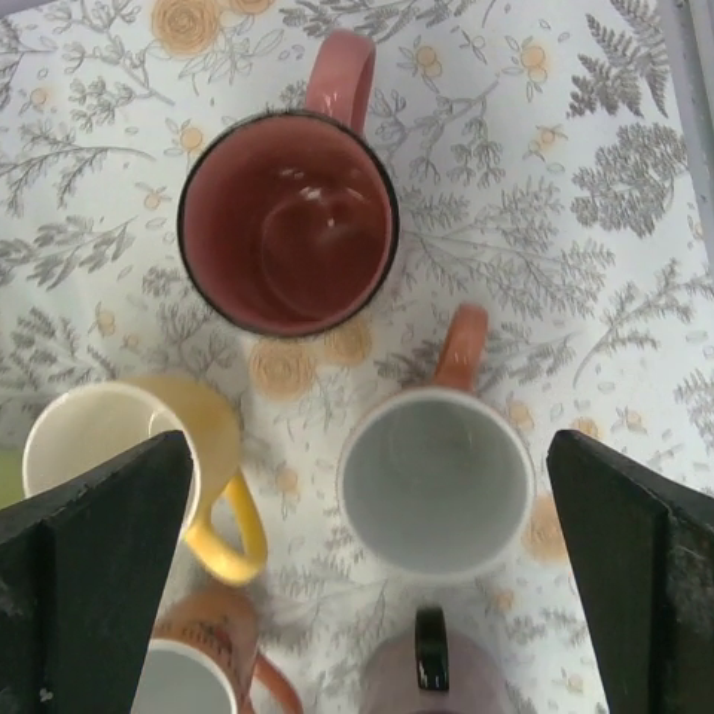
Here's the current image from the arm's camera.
Would moving the orange mug at [206, 661] a bit to the left, as the camera sees it, bring it sideways closer to the brown mug at [429, 673]? no
Which side of the orange mug at [206, 661] is the brown mug at [429, 673] not on, right or left? left
